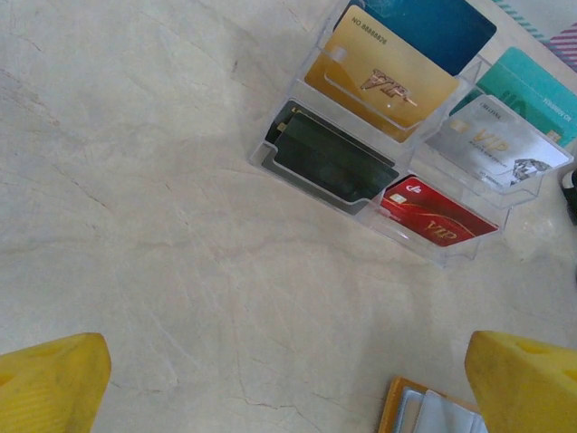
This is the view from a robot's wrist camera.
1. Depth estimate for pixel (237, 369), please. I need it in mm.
Roughly 237 millimetres.
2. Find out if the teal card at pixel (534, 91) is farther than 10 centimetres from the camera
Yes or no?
yes
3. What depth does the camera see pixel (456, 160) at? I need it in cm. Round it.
28 centimetres, roughly.
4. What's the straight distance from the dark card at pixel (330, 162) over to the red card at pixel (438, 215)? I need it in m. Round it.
0.10 metres or so.
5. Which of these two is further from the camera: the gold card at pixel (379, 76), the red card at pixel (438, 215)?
the red card
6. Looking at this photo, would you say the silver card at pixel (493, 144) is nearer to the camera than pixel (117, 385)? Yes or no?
no
